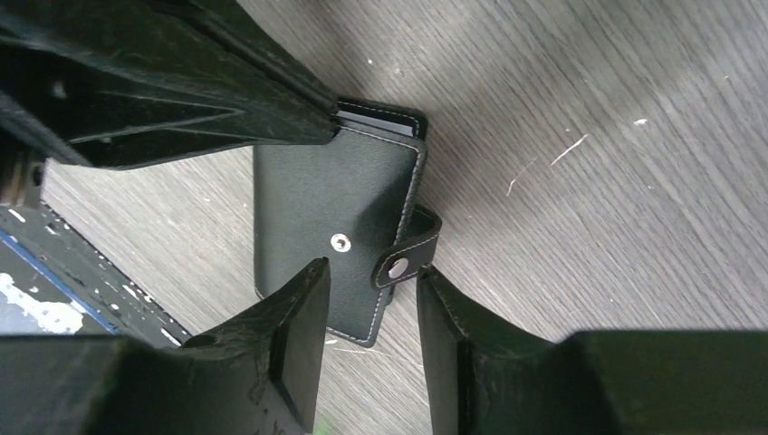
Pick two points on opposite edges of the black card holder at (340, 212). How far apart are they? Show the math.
Real span ≈ 10.8 cm
Opposite edges: (346, 100), (349, 339)
Apparent span = √((349 − 346)² + (339 − 100)²) = 239 px
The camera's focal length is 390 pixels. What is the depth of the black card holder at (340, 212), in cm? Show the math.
Distance from the camera = focal length × real span ÷ apparent span = 390 × 10.8 ÷ 239 = 17.6 cm
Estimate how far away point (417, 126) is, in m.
0.16
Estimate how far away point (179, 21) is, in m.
0.09
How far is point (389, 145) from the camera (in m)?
0.14
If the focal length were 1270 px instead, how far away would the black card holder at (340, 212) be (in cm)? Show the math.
Distance from the camera = focal length × real span ÷ apparent span = 1270 × 10.8 ÷ 239 = 57.4 cm
